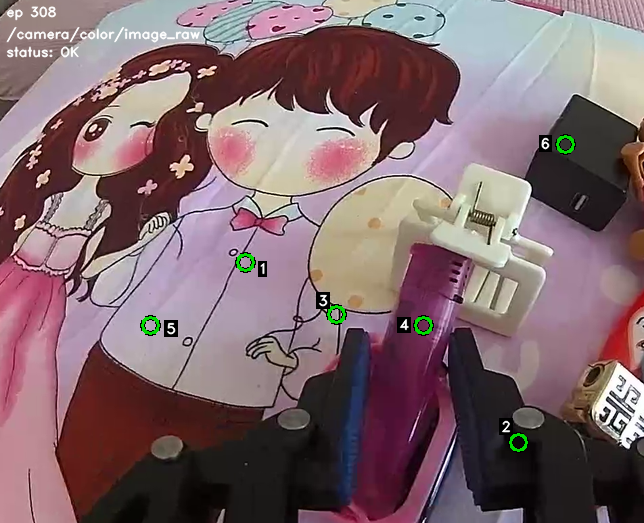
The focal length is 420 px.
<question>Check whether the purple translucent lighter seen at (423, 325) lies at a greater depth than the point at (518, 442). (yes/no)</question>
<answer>Yes.</answer>
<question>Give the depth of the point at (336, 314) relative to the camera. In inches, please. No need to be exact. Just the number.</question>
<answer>6</answer>
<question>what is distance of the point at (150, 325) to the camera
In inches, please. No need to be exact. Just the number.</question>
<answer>6</answer>
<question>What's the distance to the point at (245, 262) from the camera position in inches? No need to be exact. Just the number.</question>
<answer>7</answer>
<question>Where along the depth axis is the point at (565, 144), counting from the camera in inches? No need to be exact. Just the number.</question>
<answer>6</answer>
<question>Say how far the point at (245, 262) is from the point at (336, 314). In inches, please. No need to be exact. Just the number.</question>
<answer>2</answer>
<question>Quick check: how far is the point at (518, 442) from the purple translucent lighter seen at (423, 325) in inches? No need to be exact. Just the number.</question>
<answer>2</answer>
